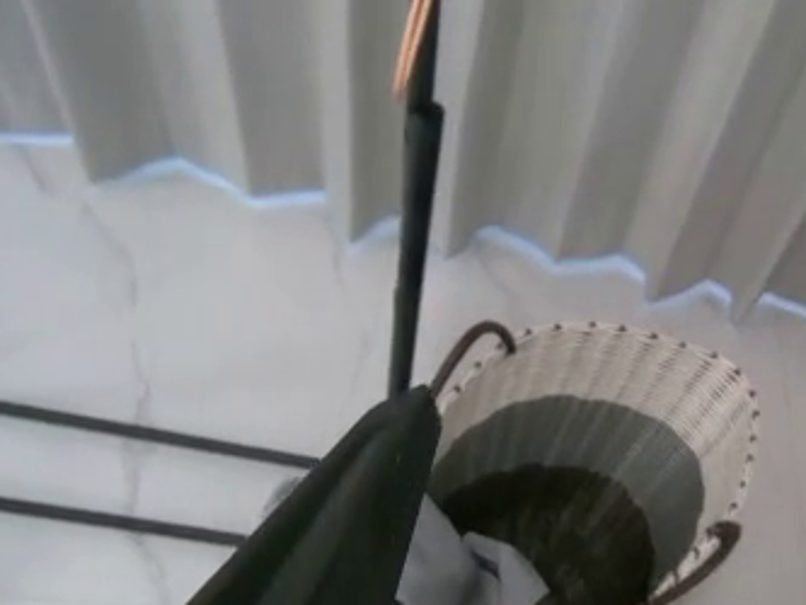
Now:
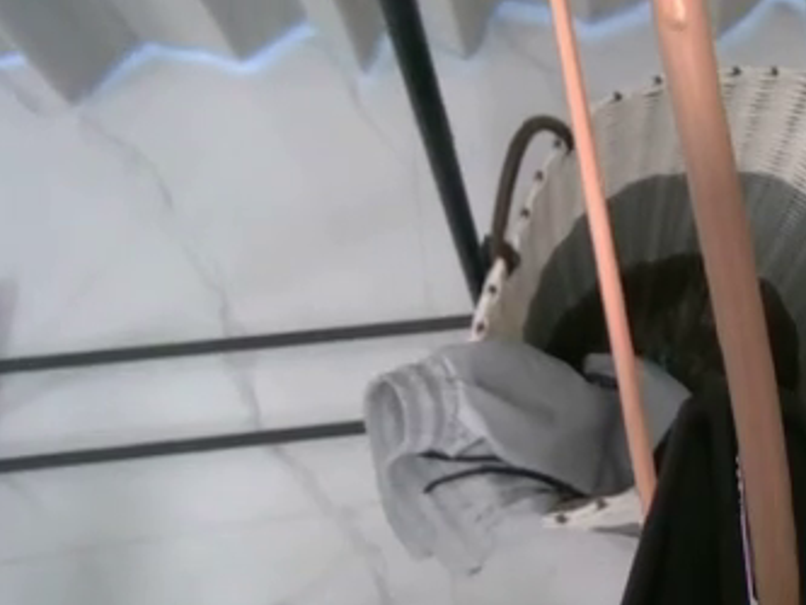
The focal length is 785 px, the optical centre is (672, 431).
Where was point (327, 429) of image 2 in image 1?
[196, 532]
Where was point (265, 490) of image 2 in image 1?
[109, 574]
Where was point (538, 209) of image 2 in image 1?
[468, 390]
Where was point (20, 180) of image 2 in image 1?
[0, 237]
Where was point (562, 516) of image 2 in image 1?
out of view
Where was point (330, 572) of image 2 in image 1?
out of view
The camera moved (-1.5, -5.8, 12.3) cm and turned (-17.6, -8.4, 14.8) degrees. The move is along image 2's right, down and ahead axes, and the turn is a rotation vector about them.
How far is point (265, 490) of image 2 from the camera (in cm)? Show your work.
Same point in image 1: (109, 574)
Lens distortion: too large to triangulate
Depth by eye ≈ 103.1 cm
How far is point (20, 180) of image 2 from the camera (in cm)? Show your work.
Same point in image 1: (0, 237)
Lens distortion: too large to triangulate
Depth by eye ≈ 113.4 cm
